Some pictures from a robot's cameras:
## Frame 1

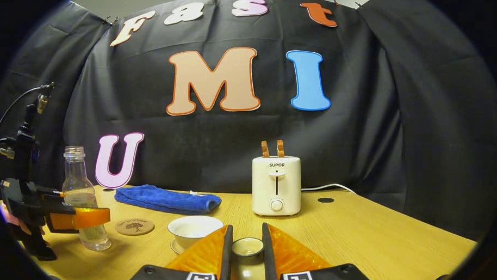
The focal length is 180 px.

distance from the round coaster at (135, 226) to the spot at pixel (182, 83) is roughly 0.647 meters
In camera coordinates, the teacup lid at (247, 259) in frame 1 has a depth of 0.094 meters.
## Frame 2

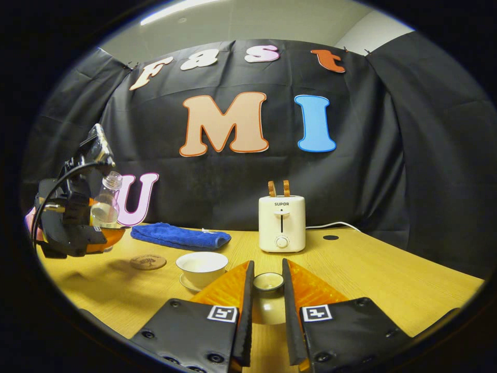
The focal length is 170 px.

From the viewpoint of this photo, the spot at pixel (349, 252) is 0.369 meters away.
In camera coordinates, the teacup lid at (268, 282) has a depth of 0.111 meters.
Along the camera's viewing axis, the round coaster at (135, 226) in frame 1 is 0.291 meters out.
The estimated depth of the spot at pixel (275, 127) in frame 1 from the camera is 0.727 meters.
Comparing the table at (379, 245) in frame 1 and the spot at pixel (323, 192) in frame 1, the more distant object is the spot at pixel (323, 192) in frame 1.
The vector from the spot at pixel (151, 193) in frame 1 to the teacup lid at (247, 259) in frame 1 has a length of 0.552 meters.
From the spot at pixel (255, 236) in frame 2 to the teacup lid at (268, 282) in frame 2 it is 0.547 meters.
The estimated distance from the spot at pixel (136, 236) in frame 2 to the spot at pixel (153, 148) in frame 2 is 0.527 meters.
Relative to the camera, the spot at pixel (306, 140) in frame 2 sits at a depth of 0.684 meters.
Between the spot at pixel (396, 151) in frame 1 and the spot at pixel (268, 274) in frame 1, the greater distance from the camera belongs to the spot at pixel (396, 151) in frame 1.
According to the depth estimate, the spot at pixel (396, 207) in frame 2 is 0.545 meters from the camera.
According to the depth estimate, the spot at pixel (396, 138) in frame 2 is 0.534 meters from the camera.
